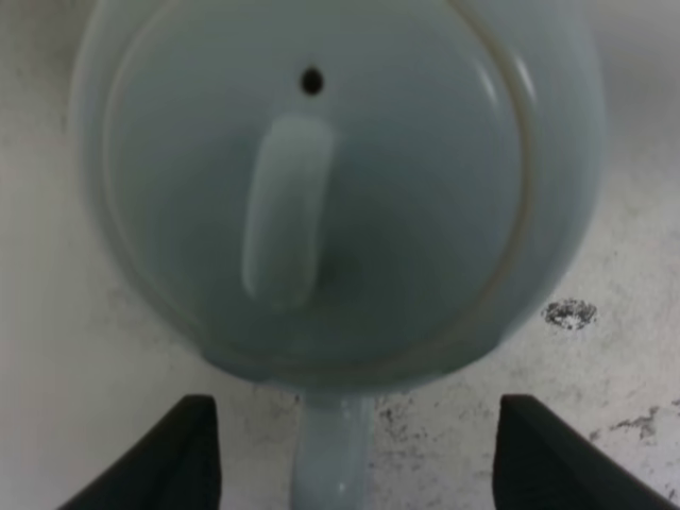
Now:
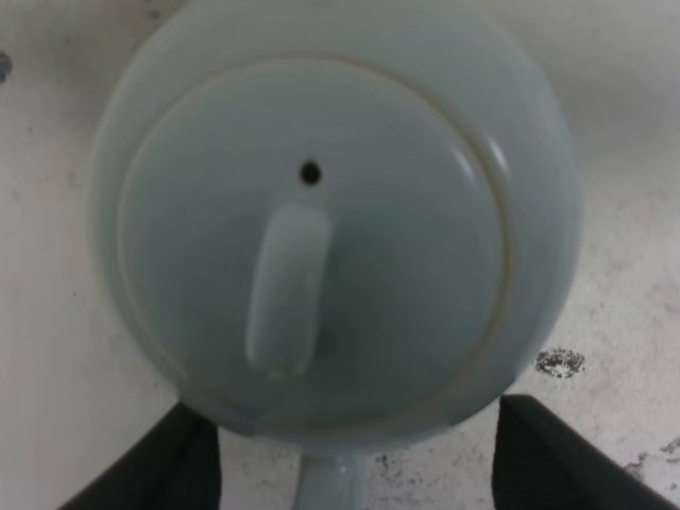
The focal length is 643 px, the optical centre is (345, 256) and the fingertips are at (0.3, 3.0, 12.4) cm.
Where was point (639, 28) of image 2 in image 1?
out of view
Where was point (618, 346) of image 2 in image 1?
[632, 297]
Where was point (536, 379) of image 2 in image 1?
[545, 331]
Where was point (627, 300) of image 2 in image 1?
[642, 248]
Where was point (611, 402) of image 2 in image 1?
[623, 354]
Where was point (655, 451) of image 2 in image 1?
[666, 404]
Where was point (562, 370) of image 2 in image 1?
[573, 321]
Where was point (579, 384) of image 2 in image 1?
[590, 335]
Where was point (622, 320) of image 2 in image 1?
[636, 269]
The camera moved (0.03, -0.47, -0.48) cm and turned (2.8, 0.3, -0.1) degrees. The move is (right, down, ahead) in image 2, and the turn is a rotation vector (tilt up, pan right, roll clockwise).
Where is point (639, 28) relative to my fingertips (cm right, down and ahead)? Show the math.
Match in image 1: out of view, so can't triangulate
Estimated depth ~ 13.4 cm
Right of the camera = (x - centre x) * depth / focal length = (639 - 345) * 13.4 / 643 = 6.1 cm
Down from the camera = (y - centre y) * depth / focal length = (28 - 256) * 13.4 / 643 = -4.8 cm
From the fingertips = (right, down, depth) - fingertips = (6.1, -4.8, 13.4) - (0.3, 3.0, 12.4) = (5.8, -7.8, 1.0) cm
Between the fingers? no
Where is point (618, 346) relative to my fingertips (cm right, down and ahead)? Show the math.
Match in image 1: (632, 297)
Lens distortion: small
With the camera's turn undone = (632, 297) rotated by (-2.8, -0.3, 0.1) degrees = (629, 329)
Shift in y = 329 - 346 = -17 px
Pixels from centre = 329 - 256 = 73 px
Depth = (focal length * move down - pixels from centre * move ahead) / shift = (643 * (-0.47) - 73 * (-0.48)) / (-17) = (-302.21 - (-35.04)) / (-17) = -267.17 / (-17) = 15.7 cm
Right of the camera = (x - centre x) * depth / focal length = (618 - 345) * 15.7 / 643 = 6.7 cm
Down from the camera = (y - centre y) * depth / focal length = (346 - 256) * 15.7 / 643 = 2.2 cm
From the fingertips = (right, down, depth) - fingertips = (6.7, 2.2, 15.7) - (0.3, 3.0, 12.4) = (6.4, -0.8, 3.3) cm
Between the fingers? no
